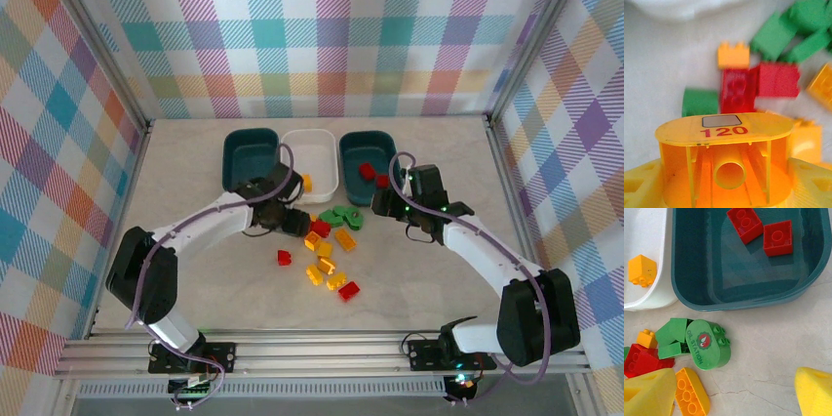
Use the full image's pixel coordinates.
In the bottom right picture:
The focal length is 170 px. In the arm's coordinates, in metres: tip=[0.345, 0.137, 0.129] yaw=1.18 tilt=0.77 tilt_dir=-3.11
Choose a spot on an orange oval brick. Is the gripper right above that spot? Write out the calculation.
Orange oval brick: at (691, 397)
Spot straight below the gripper: (772, 364)
Offset right in the picture ≈ -0.097 m
Offset up in the picture ≈ -0.039 m
Picture right, in the arm's axes = (cos(yaw), sin(yaw)) = (cos(1.18), sin(1.18)) = (0.381, 0.925)
Picture up, in the arm's axes = (-sin(yaw), cos(yaw)) = (-0.925, 0.381)
Move = offset right × picture right + offset up × picture up = -0.097 × (0.381, 0.925) + (-0.039) × (-0.925, 0.381) = (-0.001, -0.105) m
Target = tip + move = (0.345, 0.137) + (-0.001, -0.105) = (0.344, 0.032) m
Distance to move = √((-0.001)² + (-0.105)²) = 0.105 m
Lined up (within 0.02 m)? 0.105 ≥ 0.02, so no
